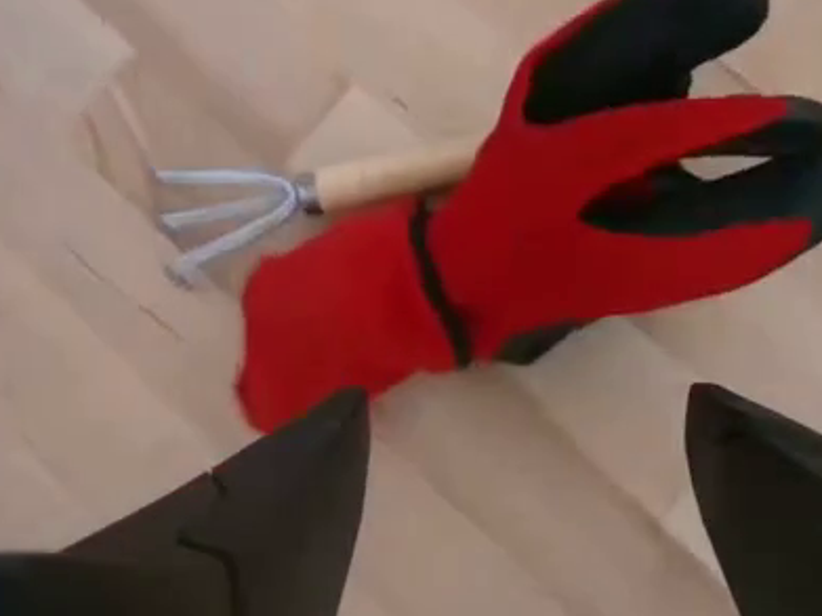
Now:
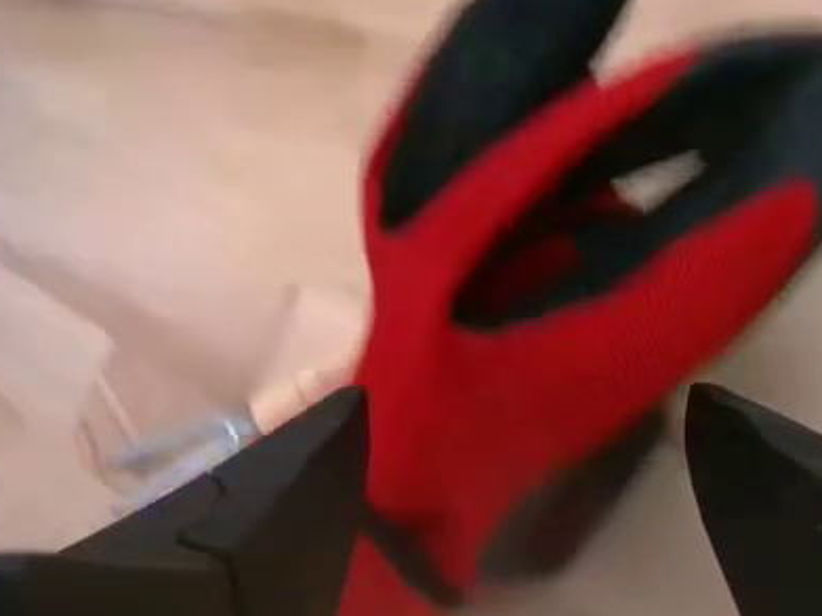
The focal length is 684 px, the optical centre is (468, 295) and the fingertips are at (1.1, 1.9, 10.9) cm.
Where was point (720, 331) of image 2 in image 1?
[723, 286]
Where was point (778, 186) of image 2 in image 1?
[793, 220]
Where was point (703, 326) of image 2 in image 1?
[722, 281]
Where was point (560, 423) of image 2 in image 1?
[614, 296]
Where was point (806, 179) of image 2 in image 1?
[807, 223]
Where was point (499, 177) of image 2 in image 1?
[639, 138]
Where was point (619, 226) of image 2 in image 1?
[682, 183]
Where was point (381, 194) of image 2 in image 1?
[527, 91]
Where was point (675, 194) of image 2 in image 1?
[725, 177]
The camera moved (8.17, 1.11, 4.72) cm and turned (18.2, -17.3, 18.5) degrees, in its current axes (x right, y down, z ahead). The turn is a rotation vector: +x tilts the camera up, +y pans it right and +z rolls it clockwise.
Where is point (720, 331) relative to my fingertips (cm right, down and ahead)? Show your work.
Match in image 1: (723, 286)
Lens distortion: small
Without the rotation = (723, 286) rotated by (-18.2, 17.3, -18.5) degrees = (1026, 387)
Disparity in x = 1026 - 720 = 306 px
Pixels from centre = 1026 - 468 = 558 px
Depth = (focal length * move right - pixels from centre * move ahead) / disparity = (684 * 8.17 - 558 * 4.72) / 306 = (5588.28 - 2633.76) / 306 = 2954.52 / 306 = 9.7 cm
Right of the camera = (x - centre x) * depth / focal length = (720 - 468) * 9.7 / 684 = 3.6 cm
Down from the camera = (y - centre y) * depth / focal length = (331 - 295) * 9.7 / 684 = 0.5 cm
Offset = (right, down, depth) - fingertips = (3.6, 0.5, 9.7) - (1.1, 1.9, 10.9) = (2.5, -1.4, -1.2) cm
Would closing now pinch that exact spot? maybe
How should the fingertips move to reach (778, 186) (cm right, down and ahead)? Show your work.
Match in image 1: (793, 220)
Lens distortion: small
Without the rotation = (793, 220) rotated by (-18.2, 17.3, -18.5) degrees = (1075, 285)
Disparity in x = 1075 - 778 = 297 px
Pixels from centre = 1075 - 468 = 607 px
Depth = (focal length * move right - pixels from centre * move ahead) / disparity = (684 * 8.17 - 607 * 4.72) / 297 = (5588.28 - 2865.04) / 297 = 2723.24 / 297 = 9.2 cm
Right of the camera = (x - centre x) * depth / focal length = (778 - 468) * 9.2 / 684 = 4.2 cm
Down from the camera = (y - centre y) * depth / focal length = (186 - 295) * 9.2 / 684 = -1.5 cm
Offset = (right, down, depth) - fingertips = (4.2, -1.5, 9.2) - (1.1, 1.9, 10.9) = (3.1, -3.4, -1.7) cm
Would closing now pinch that exact spot? no
